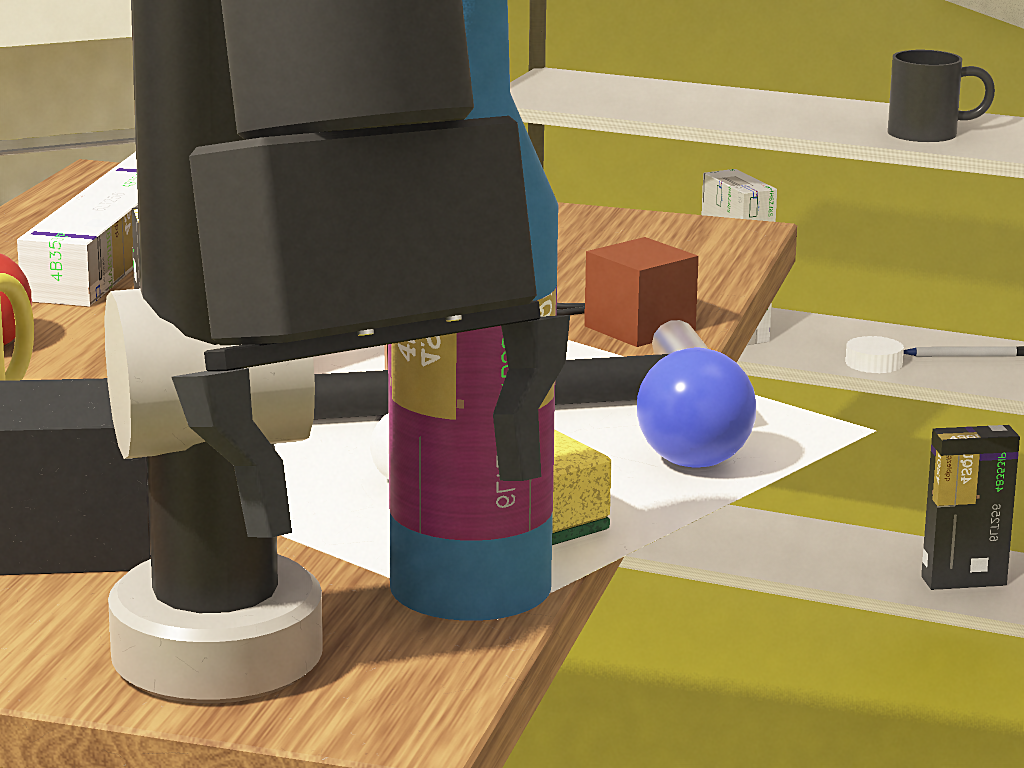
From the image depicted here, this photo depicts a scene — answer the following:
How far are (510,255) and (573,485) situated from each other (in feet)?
1.567

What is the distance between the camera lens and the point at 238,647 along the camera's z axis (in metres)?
1.057

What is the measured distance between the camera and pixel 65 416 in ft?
3.855

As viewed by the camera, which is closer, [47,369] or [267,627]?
[267,627]

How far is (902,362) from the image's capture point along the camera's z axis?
8.781 feet

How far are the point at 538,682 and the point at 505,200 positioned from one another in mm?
419

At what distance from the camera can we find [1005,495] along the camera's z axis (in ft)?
8.902

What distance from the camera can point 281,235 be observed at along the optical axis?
0.693 m

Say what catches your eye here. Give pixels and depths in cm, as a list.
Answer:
- ball (696, 407): 128.2 cm

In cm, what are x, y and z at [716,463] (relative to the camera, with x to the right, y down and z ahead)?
(10.7, 4.1, 130.8)

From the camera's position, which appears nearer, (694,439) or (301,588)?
(301,588)

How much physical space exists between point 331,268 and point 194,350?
0.330 metres

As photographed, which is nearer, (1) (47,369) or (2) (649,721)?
(1) (47,369)

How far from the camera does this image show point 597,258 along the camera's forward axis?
1506 mm

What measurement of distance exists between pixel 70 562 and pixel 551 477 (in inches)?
9.18

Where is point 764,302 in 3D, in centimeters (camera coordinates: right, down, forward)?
(16.4, -5.3, 163.4)

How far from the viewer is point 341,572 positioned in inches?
46.97

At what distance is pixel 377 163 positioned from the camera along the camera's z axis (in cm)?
71.6
